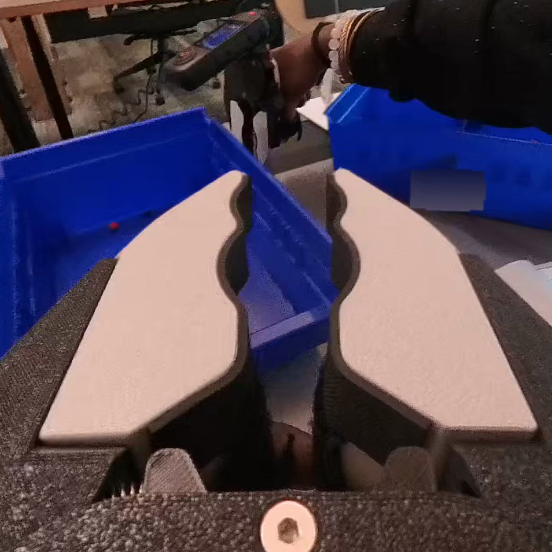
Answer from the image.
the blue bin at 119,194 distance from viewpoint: 509 mm
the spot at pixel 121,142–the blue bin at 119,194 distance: 59 mm
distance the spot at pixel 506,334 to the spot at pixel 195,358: 51 mm
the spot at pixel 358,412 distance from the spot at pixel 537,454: 24 mm
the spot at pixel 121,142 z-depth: 478 mm
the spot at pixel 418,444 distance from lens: 68 mm
